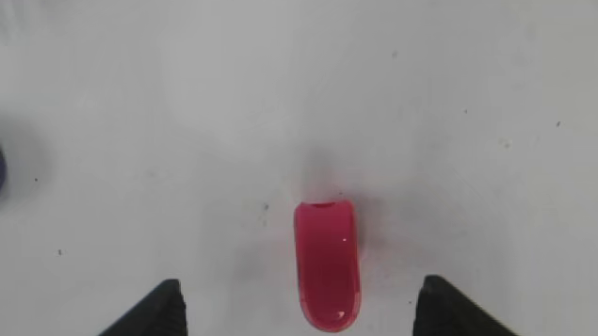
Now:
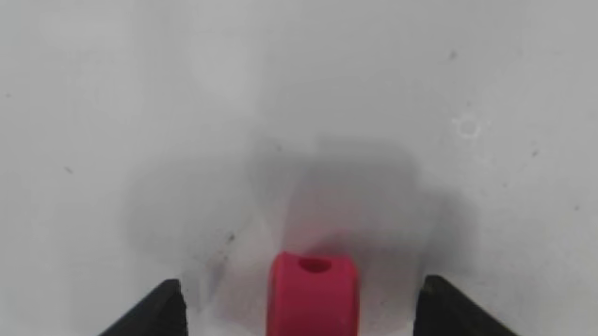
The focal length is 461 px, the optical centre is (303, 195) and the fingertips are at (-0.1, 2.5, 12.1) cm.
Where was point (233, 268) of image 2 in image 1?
[269, 227]
